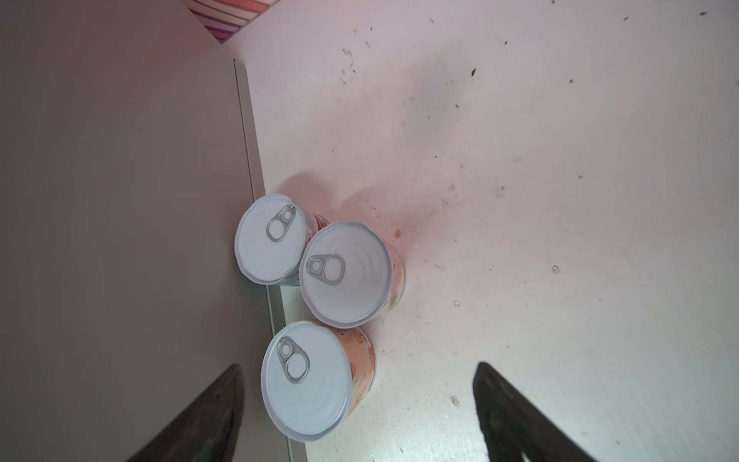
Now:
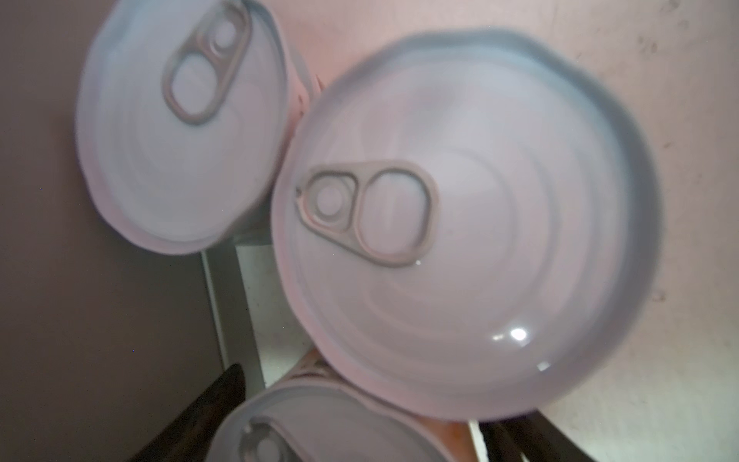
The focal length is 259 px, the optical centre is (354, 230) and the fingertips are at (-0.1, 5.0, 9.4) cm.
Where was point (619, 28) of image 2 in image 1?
[435, 195]
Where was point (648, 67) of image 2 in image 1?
[446, 211]
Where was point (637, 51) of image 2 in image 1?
[442, 204]
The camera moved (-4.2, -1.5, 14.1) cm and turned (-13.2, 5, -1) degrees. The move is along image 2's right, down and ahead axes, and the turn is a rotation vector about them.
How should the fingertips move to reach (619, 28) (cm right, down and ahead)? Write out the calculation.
In image 1: (435, 195)
Lens distortion: small
With the camera's turn undone = (435, 195) rotated by (13.2, -5, 1) degrees = (416, 134)
Shift in x = 416 − 619 = -203 px
Pixels from centre = 416 − 354 = 62 px
Depth = (focal length × move right − pixels from centre × move ahead) ÷ shift = (259 × (-4.2) − 62 × 14.1) ÷ (-203) = (-1087.8 − 874.2) ÷ (-203) = -1962 ÷ (-203) = 9.7 cm
Right of the camera ≈ 9.9 cm
Down from the camera ≈ -7.0 cm
Offset = (right, down, depth) − fingertips = (9.9, -7.0, 9.7) − (-0.1, 5.0, 9.4) = (10.0, -12.0, 0.3) cm
Would closing now pinch that exact spot? no
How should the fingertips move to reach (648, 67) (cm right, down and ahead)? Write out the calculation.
In image 1: (446, 211)
Lens distortion: small
With the camera's turn undone = (446, 211) rotated by (13.2, -5, 1) degrees = (425, 152)
Shift in x = 425 − 648 = -223 px
Pixels from centre = 425 − 354 = 71 px
Depth = (focal length × move right − pixels from centre × move ahead) ÷ shift = (259 × (-4.2) − 71 × 14.1) ÷ (-223) = (-1087.8 − 1001.1) ÷ (-223) = -2088.9 ÷ (-223) = 9.4 cm
Right of the camera ≈ 10.7 cm
Down from the camera ≈ -5.5 cm
Offset = (right, down, depth) − fingertips = (10.7, -5.5, 9.4) − (-0.1, 5.0, 9.4) = (10.8, -10.5, 0.0) cm
Would closing now pinch that exact spot? no
